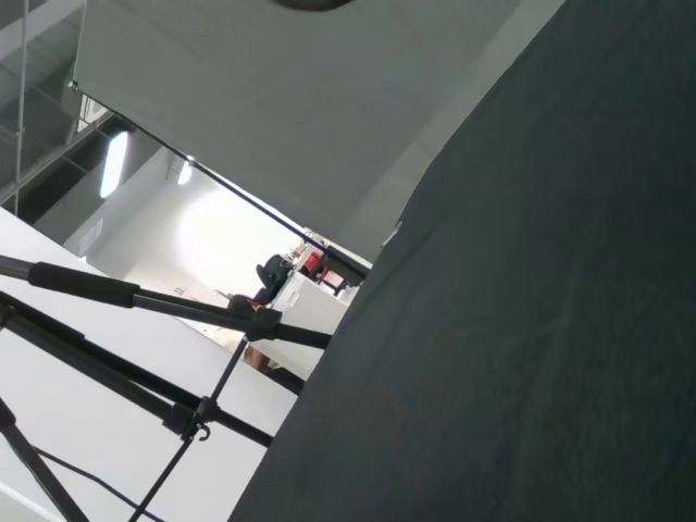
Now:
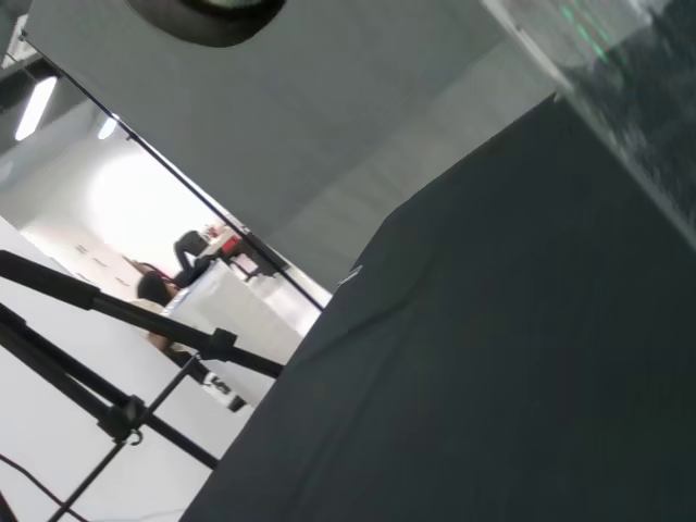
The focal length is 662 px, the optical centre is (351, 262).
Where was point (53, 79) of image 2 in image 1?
[125, 134]
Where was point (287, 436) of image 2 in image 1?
[328, 394]
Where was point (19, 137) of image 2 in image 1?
[103, 194]
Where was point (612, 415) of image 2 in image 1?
[617, 239]
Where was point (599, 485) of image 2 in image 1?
[601, 315]
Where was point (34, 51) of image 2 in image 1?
[103, 109]
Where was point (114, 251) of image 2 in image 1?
[209, 288]
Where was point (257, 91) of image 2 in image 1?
[297, 91]
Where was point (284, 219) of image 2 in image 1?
[347, 215]
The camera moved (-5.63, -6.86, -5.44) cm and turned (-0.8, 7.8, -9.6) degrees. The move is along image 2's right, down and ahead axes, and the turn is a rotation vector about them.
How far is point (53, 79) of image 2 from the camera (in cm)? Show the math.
Same point in image 1: (125, 134)
Lens distortion: small
With the camera's turn undone = (125, 134) rotated by (0.8, -7.8, 9.6) degrees = (46, 71)
Shift in y = 71 - 79 = -8 px, too small to triangulate
Depth ≈ 631.1 cm
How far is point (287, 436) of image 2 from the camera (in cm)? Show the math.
Same point in image 1: (328, 394)
Lens distortion: small
With the camera's turn undone = (328, 394) rotated by (0.8, -7.8, 9.6) degrees = (216, 373)
Shift in x = 216 - 287 = -71 px
Pixels from centre = 216 - 351 = -135 px
Depth = (focal length * move right - pixels from centre * move ahead) / shift = (662 * (-5.63) - (-135) * (-5.44)) / (-71) = (-3727.06 - 734.4) / (-71) = -4461.46 / (-71) = 62.8 cm
